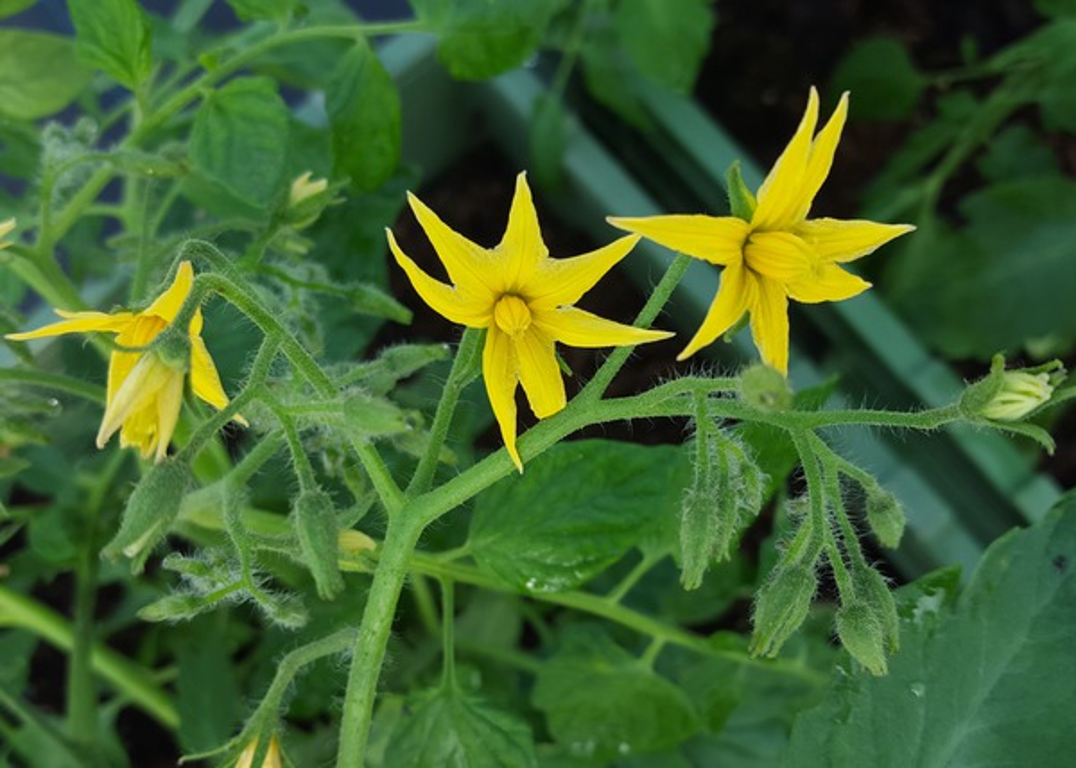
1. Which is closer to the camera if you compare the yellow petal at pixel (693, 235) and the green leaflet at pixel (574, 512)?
The nearer one is the yellow petal.
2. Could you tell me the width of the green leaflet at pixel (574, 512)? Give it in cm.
Around 1.4 cm across.
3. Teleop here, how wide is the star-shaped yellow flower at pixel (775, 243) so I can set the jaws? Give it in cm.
I'd estimate 2.7 cm.
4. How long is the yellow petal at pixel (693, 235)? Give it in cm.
About 1.2 cm.
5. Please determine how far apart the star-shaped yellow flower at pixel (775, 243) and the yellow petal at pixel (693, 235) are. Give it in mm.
That's roughly 8 mm.
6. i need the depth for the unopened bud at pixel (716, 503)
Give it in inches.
7.2 in from the camera.
